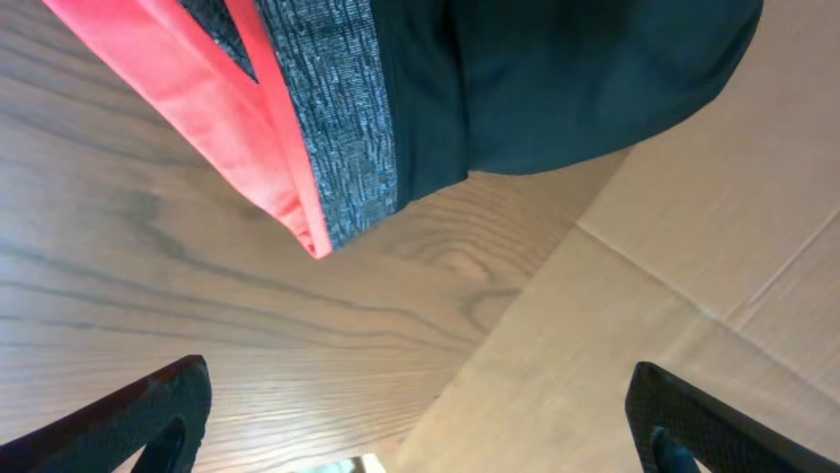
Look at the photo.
[request] What direction, left or right, puts the gripper in line with the garment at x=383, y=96?
[reply] left
[request] How far is it, along the gripper's heading, from the fingertips to the garment? I need it in cm.
[reply] 10.1 cm
[request] Looking through the gripper camera, what's the vertical distance between the gripper's aim line and the garment? I need it in cm.
[reply] 5.1 cm up
